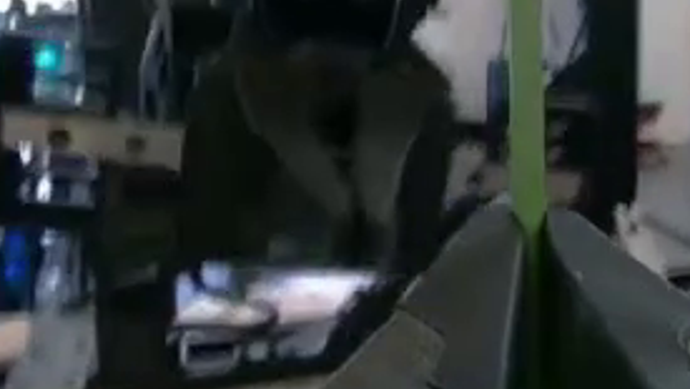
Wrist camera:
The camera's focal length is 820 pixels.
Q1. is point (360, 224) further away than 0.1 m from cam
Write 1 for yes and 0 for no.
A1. 1

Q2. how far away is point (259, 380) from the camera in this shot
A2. 0.624 m

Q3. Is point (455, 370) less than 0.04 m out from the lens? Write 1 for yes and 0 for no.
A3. 0

